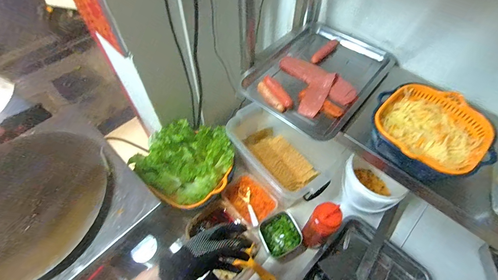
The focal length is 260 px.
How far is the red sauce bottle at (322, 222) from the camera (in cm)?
66.1
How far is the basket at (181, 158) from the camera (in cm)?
79.6
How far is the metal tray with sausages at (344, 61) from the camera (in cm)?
65.0
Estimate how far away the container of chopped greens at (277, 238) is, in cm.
73.9
